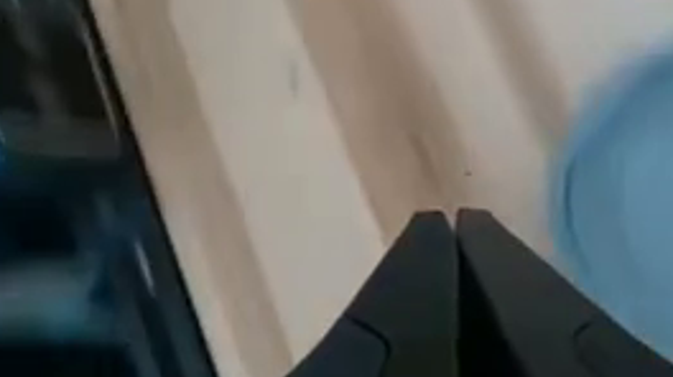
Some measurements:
From the lens, the spot at pixel (131,44) is about 227 millimetres away.
Straight-line distance, the spot at pixel (95,286) to the spot at pixel (200,85): 62 millimetres.
The distance separating the spot at pixel (192,115) and the spot at pixel (228,375) is roughly 67 millimetres.
